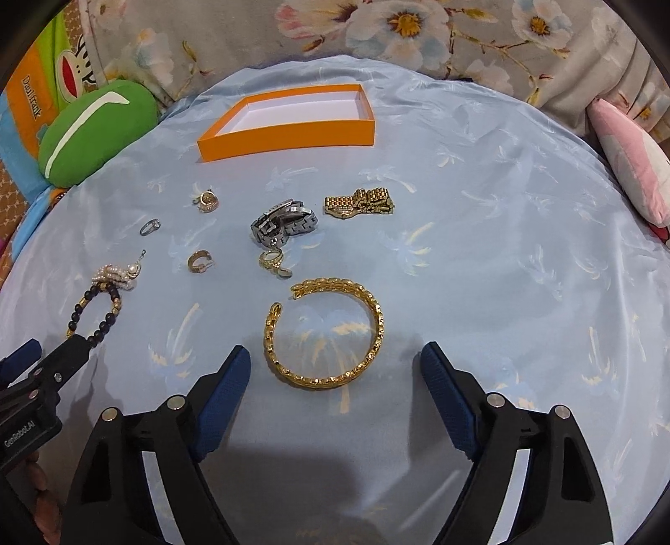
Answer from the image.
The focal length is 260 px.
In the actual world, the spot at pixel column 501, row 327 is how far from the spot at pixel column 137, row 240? roughly 28.6 centimeters
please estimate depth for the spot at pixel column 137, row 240 18.2 centimeters from the camera.
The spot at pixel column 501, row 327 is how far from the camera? It's about 12.3 centimeters away.
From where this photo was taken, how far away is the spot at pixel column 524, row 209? The depth is 18.9 centimeters.
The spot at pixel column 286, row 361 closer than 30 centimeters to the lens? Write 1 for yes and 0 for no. 1
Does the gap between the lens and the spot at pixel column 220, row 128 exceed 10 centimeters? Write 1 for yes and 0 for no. 1
